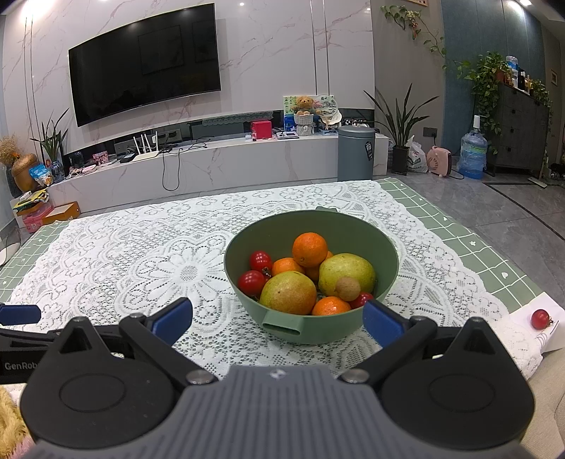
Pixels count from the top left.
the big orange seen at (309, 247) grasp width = 4.3 centimetres
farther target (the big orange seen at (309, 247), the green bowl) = The green bowl
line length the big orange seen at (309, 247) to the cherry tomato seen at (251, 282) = 8.0 centimetres
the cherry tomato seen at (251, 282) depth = 30.6 centimetres
